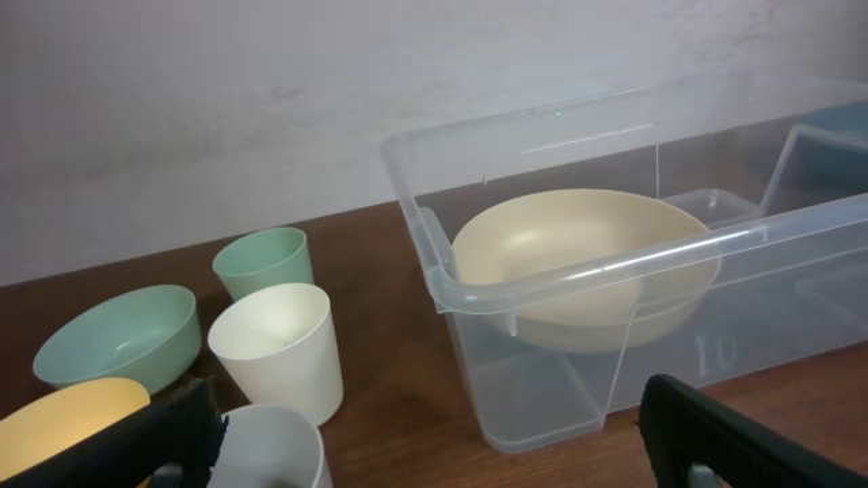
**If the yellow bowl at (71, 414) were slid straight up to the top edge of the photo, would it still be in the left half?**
yes

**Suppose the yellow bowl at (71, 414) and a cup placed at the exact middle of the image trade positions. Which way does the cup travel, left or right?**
left

